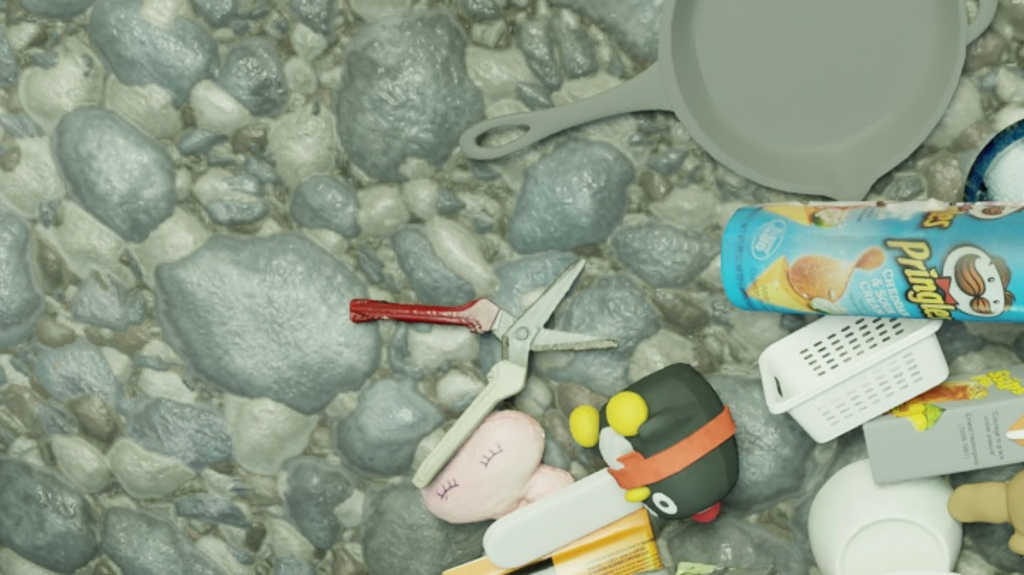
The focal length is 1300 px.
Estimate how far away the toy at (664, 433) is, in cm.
91.5
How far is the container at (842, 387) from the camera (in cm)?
89.4
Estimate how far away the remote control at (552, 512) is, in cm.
96.1
